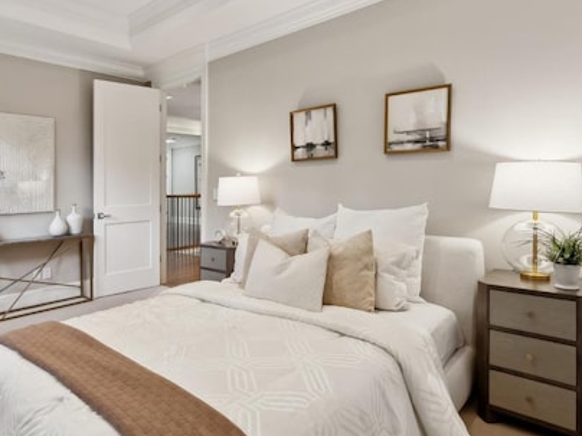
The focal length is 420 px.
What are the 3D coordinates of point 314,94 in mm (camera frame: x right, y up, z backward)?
(178, 1014, -3394)

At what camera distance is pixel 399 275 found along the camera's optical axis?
2.38 meters

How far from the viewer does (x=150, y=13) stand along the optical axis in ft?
12.0

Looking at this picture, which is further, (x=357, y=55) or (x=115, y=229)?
(x=115, y=229)

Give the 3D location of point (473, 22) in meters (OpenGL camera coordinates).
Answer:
(1.10, 1.21, -2.67)

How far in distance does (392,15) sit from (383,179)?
115 centimetres

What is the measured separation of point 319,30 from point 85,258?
3326 mm

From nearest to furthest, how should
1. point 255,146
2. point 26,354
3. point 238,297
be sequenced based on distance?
point 26,354 < point 238,297 < point 255,146

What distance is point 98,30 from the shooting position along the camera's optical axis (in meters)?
3.79

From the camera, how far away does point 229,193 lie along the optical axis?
11.4 feet

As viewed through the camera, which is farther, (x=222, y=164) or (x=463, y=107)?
(x=222, y=164)

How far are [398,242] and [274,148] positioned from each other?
157 cm

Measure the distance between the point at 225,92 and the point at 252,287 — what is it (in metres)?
2.38

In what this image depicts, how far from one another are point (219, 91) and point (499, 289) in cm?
298

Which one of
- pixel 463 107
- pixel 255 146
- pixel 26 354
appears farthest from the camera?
pixel 255 146

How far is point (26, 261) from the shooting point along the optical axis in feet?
13.0

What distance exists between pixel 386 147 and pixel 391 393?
188 centimetres

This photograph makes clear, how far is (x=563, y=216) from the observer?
249 cm

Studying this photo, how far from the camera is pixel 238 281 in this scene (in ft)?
8.69

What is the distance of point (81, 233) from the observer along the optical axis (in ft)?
13.7

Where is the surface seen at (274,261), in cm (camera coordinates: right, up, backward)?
(-10, -23, -229)

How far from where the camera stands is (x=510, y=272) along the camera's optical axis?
8.40 feet

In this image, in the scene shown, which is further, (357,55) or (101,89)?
(101,89)
